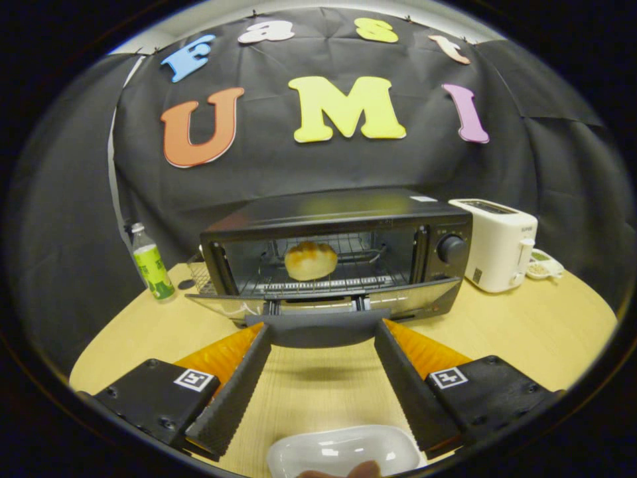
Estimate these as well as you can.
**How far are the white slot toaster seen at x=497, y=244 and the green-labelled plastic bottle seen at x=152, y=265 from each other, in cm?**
roughly 65.2 cm

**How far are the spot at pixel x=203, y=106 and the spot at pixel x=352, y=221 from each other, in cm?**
roughly 71.1 cm

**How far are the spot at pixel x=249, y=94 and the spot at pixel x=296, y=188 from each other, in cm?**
roughly 41.4 cm

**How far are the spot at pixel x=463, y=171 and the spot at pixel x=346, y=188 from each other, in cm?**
roughly 43.0 cm

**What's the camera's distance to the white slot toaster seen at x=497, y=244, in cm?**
Maybe 27.2 cm.

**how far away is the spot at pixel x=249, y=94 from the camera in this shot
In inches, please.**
About 20.5 in.

